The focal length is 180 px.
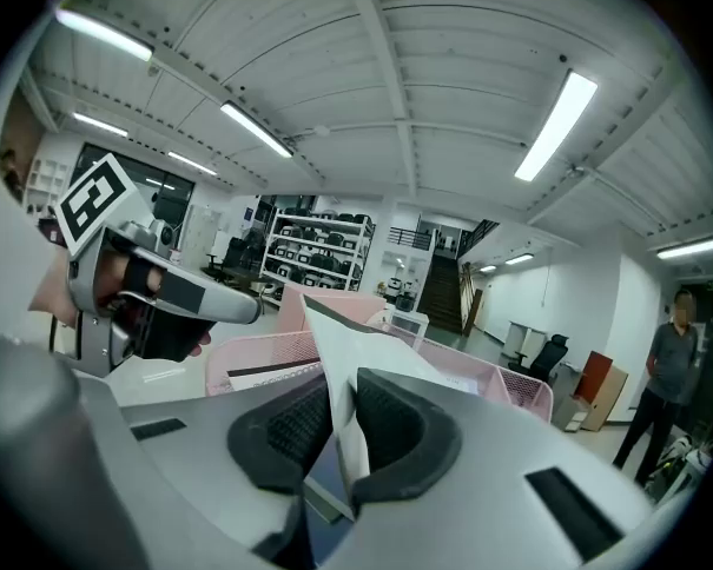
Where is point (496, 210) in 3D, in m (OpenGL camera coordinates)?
(2.302, 1.206, -2.359)

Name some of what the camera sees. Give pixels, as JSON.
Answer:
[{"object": "notebook", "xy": [341, 360]}]

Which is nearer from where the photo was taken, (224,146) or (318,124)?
(318,124)

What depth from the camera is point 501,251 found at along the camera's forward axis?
12.247 feet

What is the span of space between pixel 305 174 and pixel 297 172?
17.32 inches

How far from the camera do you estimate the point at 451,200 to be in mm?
2637

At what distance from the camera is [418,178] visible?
2581 millimetres

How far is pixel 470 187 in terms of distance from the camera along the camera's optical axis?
7.542 feet

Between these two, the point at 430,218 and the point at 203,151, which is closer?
the point at 203,151

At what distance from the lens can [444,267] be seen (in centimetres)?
468.1

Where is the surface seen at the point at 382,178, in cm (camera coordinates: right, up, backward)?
(48.1, 192.9, -291.8)

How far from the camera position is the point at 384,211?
3.041m

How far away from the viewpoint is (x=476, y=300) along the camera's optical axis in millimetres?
3854

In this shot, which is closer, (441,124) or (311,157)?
(441,124)

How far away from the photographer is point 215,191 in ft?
13.284

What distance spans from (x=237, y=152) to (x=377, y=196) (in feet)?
10.122

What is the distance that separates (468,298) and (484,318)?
3.735ft

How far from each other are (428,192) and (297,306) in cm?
331.1
